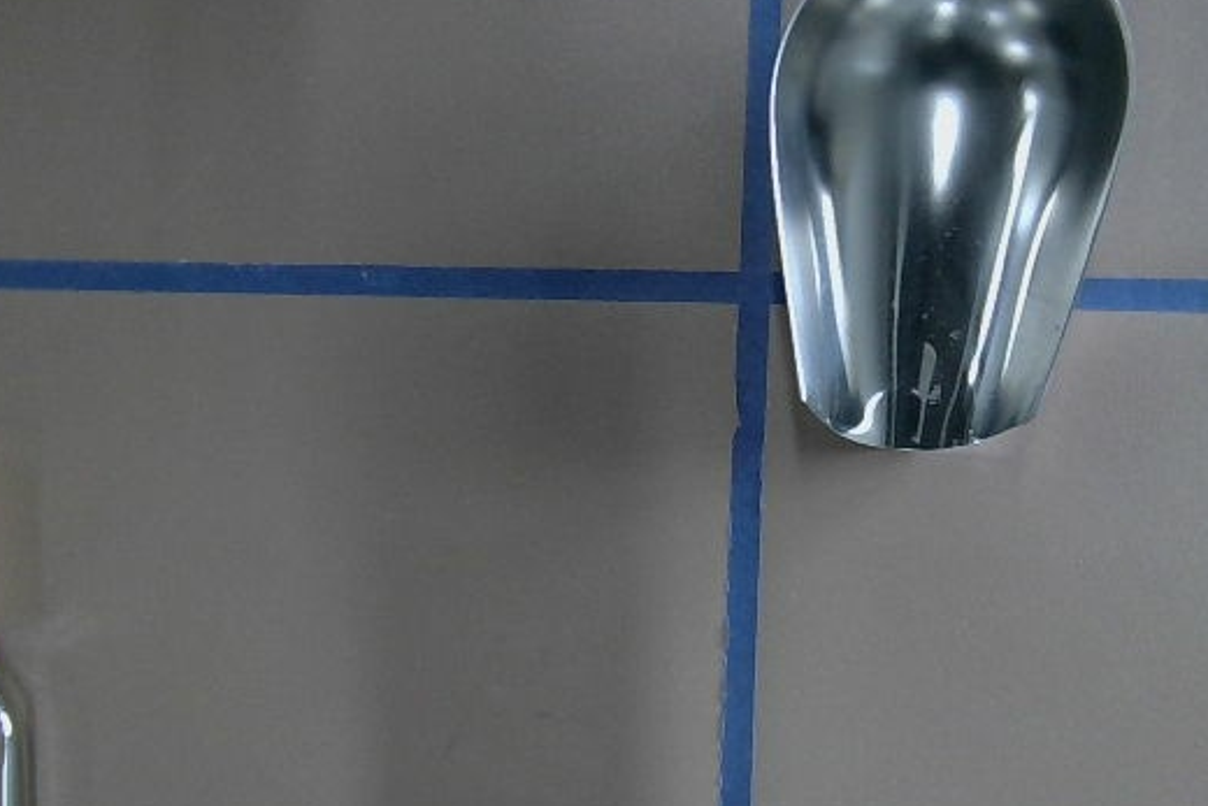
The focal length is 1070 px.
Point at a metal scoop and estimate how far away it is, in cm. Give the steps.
Location: (948, 84)
Opposite edges: (774, 178), (1109, 178)
Span in the image = 1109 - 774 = 335 px
Real span: about 9.2 cm
Depth = focal length * real span / span in the image = 1070 * 9.2 / 335 = 29.4 cm
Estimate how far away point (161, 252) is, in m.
0.356
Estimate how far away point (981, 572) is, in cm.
33.6
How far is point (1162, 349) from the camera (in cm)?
33.0
